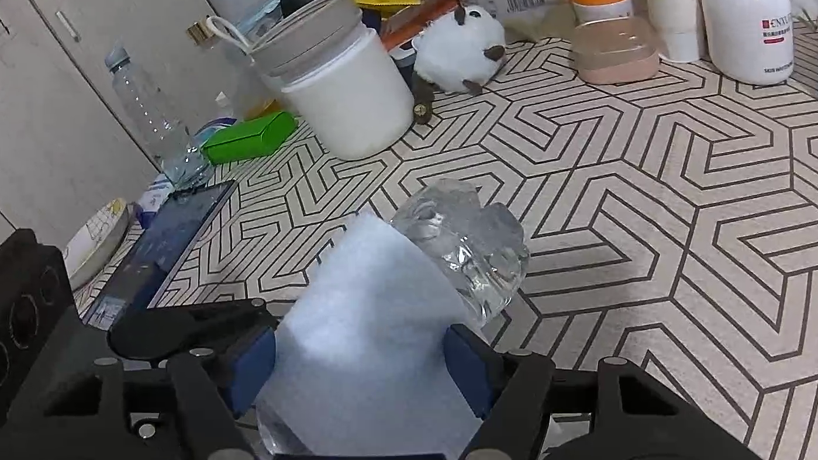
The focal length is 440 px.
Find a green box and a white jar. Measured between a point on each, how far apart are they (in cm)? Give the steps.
Green box: at (251, 139), depth ≈ 51.1 cm
White jar: at (355, 99), depth ≈ 34.1 cm
Gap across the image ≈ 12.8 cm
Depth gap = 51.1 − 34.1 = 17.0 cm
Total distance = √(gap across the image² + depth gap²) = √(12.8² + 17.0²) = 21.3 cm
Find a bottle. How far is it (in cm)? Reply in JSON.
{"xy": [166, 139], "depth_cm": 53.2}
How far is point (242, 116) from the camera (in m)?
0.624
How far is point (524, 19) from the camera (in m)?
0.367
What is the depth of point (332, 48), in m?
0.311
